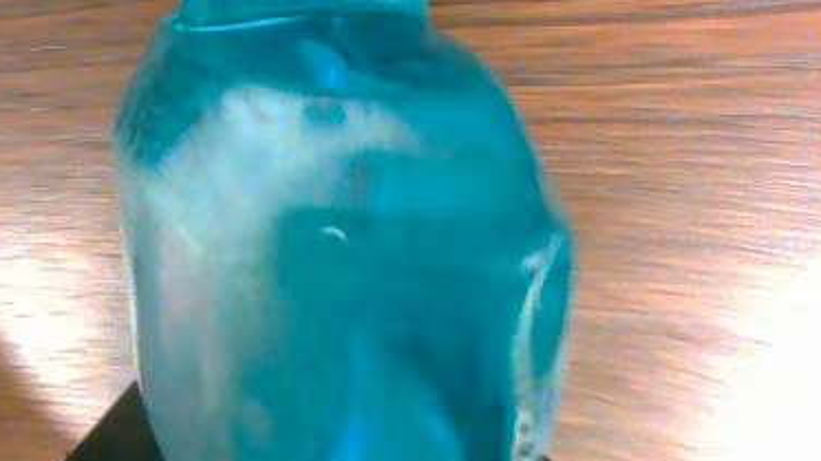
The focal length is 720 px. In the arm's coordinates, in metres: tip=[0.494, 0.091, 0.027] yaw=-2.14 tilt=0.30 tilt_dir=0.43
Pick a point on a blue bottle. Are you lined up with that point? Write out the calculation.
Blue bottle: at (349, 250)
Going straight down, the gripper lands at: (356, 278)
Offset right in the image ≈ 0.011 m
Offset up in the image ≈ 0.032 m
Image right, in the arm's axes = (cos(yaw), sin(yaw)) = (cos(-2.14), sin(-2.14)) = (-0.539, -0.842)
Image up, in the arm's axes = (-sin(yaw), cos(yaw)) = (0.842, -0.539)
Move = offset right × image right + offset up × image up = 0.011 × (-0.539, -0.842) + 0.032 × (0.842, -0.539) = (0.021, -0.027) m
New position = tip + move = (0.494, 0.091) + (0.021, -0.027) = (0.515, 0.064) m
Length of the move = √(0.021² + (-0.027)²) = 0.034 m
Lined up (within 0.02 m)? 0.034 ≥ 0.02, so no
